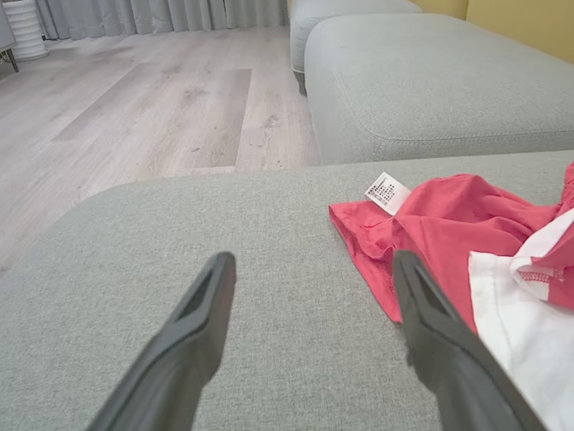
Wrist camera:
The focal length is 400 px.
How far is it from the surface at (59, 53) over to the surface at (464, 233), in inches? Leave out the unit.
136.1
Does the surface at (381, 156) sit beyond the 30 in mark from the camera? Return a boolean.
False
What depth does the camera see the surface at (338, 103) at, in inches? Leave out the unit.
31.3
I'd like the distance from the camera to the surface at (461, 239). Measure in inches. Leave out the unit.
10.1
